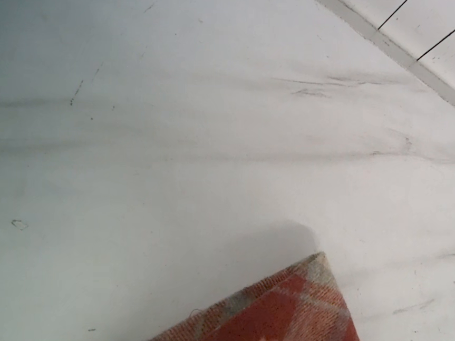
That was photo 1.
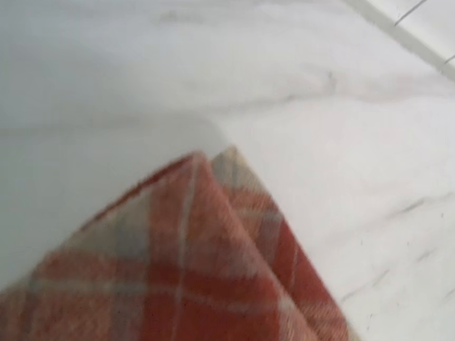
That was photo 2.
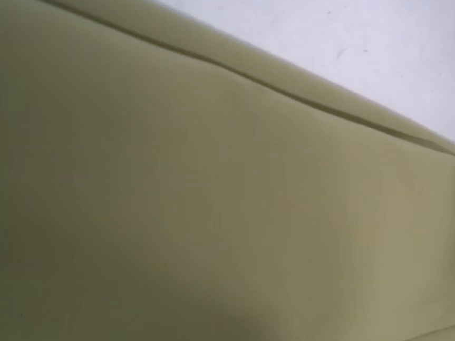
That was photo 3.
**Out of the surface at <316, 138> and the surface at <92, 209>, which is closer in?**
the surface at <92, 209>

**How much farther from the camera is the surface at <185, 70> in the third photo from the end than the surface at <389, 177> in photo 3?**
10.9 cm

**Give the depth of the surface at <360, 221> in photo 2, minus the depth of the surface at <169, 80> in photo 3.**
10.6 cm

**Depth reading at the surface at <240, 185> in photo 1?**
approximately 23.1 cm

